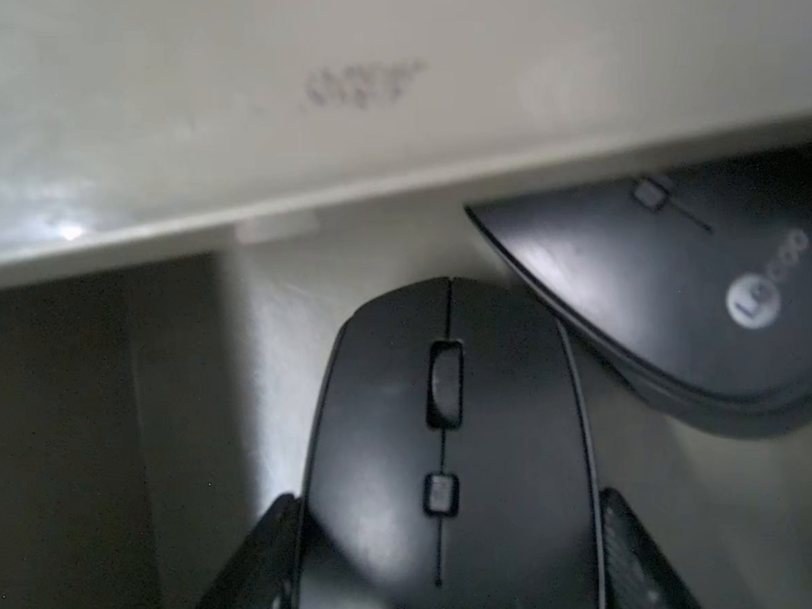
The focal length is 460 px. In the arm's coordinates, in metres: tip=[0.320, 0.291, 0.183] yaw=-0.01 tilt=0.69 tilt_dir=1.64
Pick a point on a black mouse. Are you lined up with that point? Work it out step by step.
Black mouse: at (449, 556)
Going straight down, the gripper lands at: (438, 529)
Gap right in the picture: about 0.003 m
Gap up in the picture: about 0.001 m
Picture right, in the arm's axes = (cos(yaw), sin(yaw)) = (cos(-0.01), sin(-0.01)) = (1.000, -0.010)
Picture up, in the arm's axes = (-sin(yaw), cos(yaw)) = (0.010, 1.000)
Move = gap right * picture right + gap up * picture up = 0.003 * (1.000, -0.010) + 0.001 * (0.010, 1.000) = (0.003, 0.001) m
Target = tip + move = (0.320, 0.291) + (0.003, 0.001) = (0.323, 0.292) m
Length of the move = sqrt(0.003^2 + 0.001^2) = 0.003 m
Lined up (within 0.02 m)? 0.003 < 0.02, so yes
